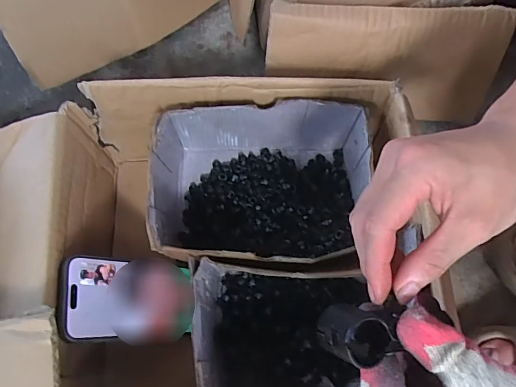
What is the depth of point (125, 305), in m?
0.394
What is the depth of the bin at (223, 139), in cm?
44.6
